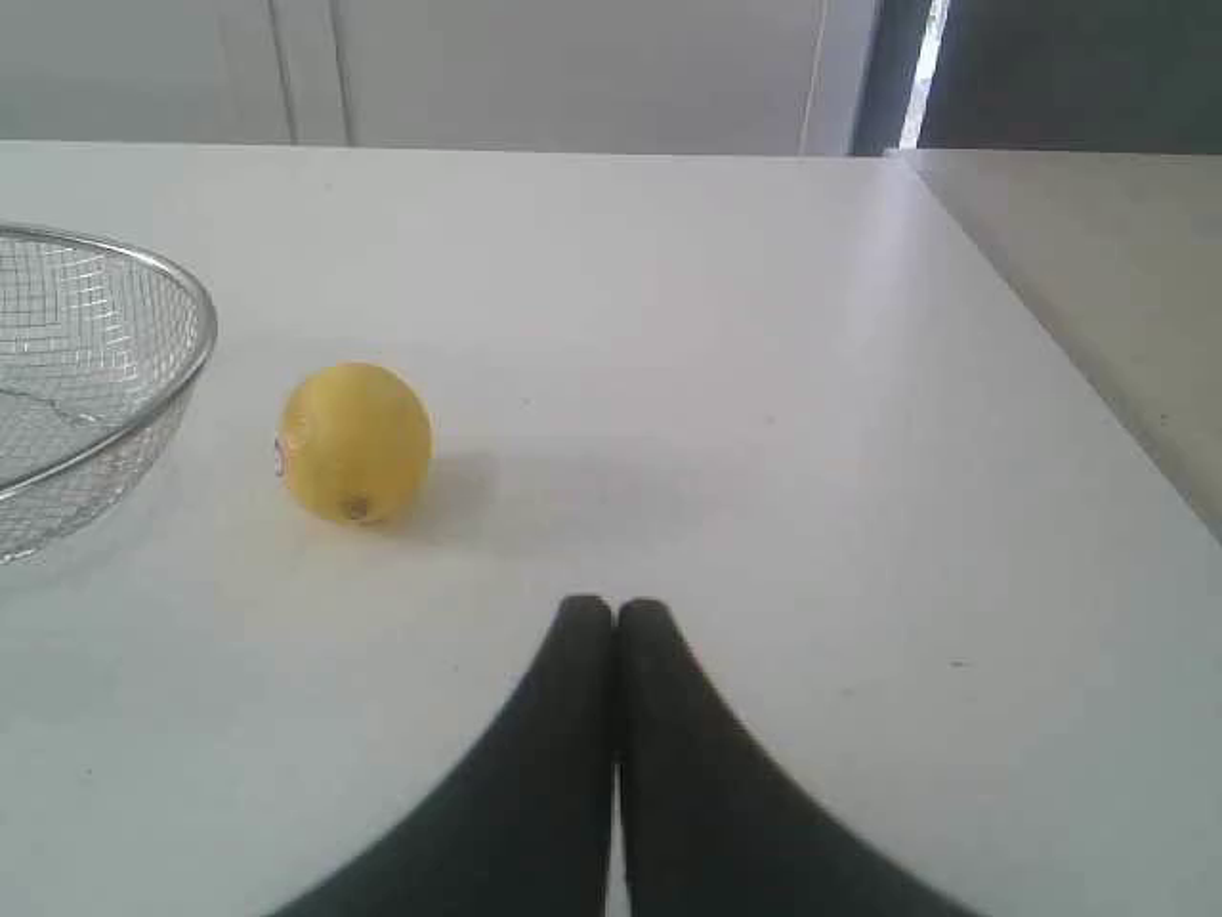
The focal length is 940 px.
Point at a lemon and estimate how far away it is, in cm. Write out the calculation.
Location: (356, 442)
Opposite edges: (355, 363), (355, 524)
Apparent span = 524 - 363 = 161 px
Physical span: about 6.1 cm
Distance from the camera = focal length * physical span / apparent span = 940 * 6.1 / 161 = 35.6 cm
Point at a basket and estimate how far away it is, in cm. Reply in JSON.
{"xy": [96, 381], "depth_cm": 42.3}
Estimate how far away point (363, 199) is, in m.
0.624
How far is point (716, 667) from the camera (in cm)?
32.1
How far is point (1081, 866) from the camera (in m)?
0.268
